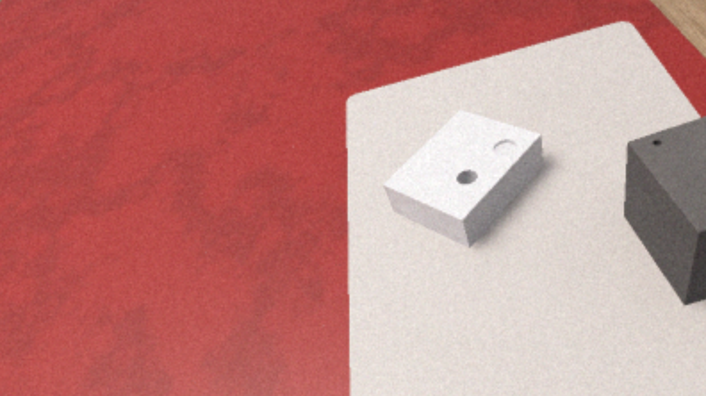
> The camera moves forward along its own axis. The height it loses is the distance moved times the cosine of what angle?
50°.
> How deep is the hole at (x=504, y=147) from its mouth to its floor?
0.3 cm.
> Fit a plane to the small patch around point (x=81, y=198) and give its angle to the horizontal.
0°.
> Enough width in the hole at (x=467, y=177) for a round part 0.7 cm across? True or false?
True.
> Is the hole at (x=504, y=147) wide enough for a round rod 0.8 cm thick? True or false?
True.
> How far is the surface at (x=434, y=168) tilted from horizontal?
0°.
